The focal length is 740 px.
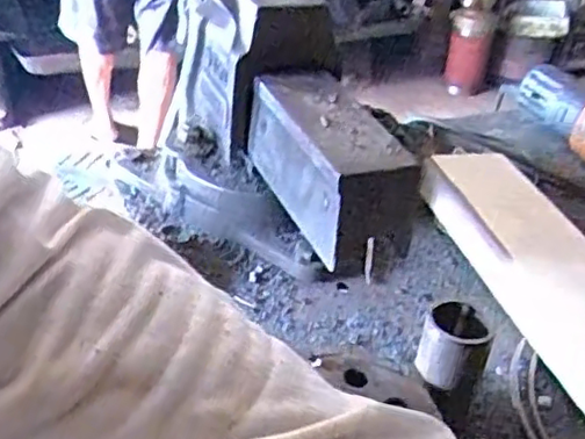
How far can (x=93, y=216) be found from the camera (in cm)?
26.5

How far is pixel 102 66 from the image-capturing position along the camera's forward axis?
7.597ft

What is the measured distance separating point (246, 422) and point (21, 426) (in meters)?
0.075

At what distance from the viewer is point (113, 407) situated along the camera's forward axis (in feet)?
0.800

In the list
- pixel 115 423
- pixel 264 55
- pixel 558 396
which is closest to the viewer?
pixel 115 423

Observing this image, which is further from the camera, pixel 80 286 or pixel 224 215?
pixel 224 215

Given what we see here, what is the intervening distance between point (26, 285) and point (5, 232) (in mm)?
19

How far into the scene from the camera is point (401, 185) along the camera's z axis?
47.8cm

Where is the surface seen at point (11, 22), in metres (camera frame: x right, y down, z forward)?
(-1.007, -0.704, 2.635)

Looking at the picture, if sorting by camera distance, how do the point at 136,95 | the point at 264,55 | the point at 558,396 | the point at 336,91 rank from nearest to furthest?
the point at 558,396 → the point at 336,91 → the point at 264,55 → the point at 136,95

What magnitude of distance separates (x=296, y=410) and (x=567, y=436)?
27.0 centimetres

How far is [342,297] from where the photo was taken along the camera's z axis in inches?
22.45

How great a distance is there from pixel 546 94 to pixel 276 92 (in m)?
0.399

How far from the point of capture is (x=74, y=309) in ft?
0.815

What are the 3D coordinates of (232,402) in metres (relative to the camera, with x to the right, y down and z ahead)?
(-0.020, 0.062, 0.246)

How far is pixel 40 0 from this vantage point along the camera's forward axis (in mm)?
2508

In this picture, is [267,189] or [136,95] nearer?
[267,189]

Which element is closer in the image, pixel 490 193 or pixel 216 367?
pixel 216 367

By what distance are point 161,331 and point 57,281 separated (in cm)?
4.0

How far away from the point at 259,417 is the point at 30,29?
2595 millimetres

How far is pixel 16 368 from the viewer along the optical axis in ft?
0.794

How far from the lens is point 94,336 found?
247 mm

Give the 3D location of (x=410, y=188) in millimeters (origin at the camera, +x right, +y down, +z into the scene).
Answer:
(76, -20, 479)
